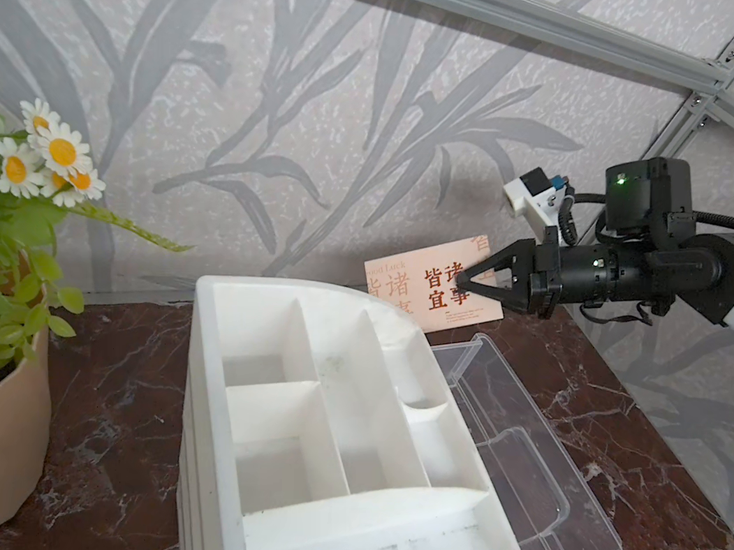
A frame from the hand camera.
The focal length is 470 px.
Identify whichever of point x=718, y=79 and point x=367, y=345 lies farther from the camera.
point x=718, y=79
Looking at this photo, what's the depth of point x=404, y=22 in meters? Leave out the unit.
0.526
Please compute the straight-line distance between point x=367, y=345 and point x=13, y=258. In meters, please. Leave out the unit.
0.208
